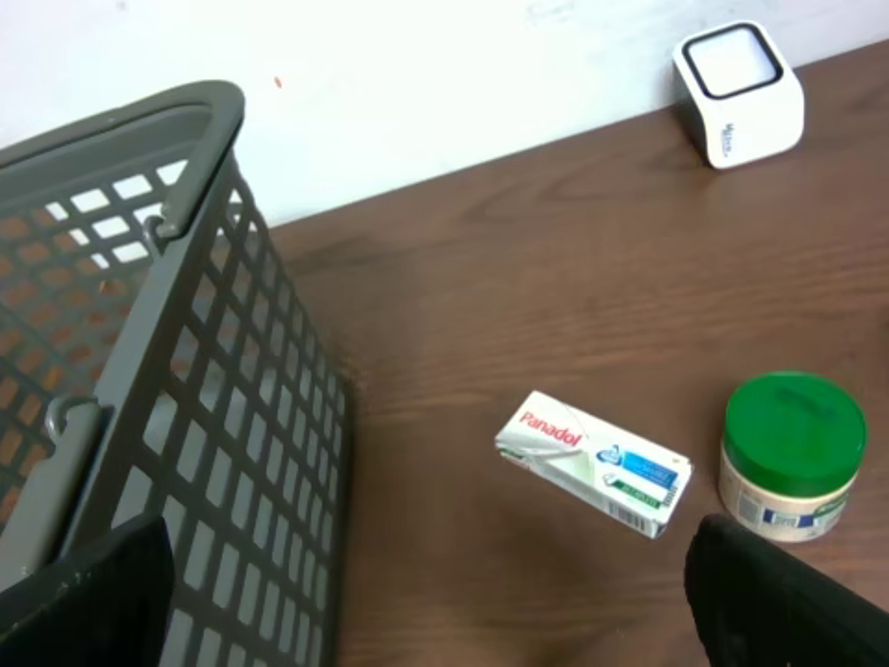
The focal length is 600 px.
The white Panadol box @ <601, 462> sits 31.7 cm from the gripper's fingertips.
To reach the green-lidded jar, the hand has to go right.
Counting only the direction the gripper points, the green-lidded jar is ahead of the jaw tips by 18.1 cm.
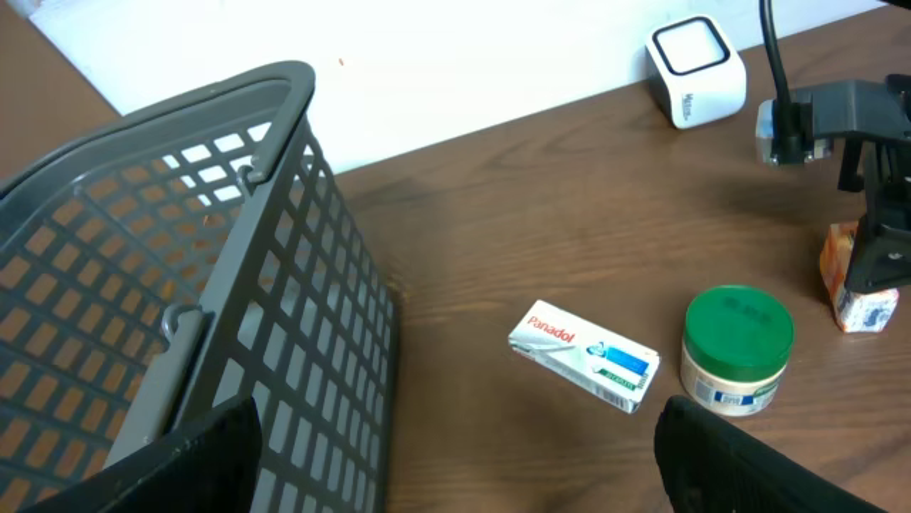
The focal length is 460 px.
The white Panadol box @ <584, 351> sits 31.9 cm from the gripper's fingertips.
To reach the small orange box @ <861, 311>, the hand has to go right.
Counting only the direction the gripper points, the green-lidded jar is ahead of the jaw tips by 18.4 cm.
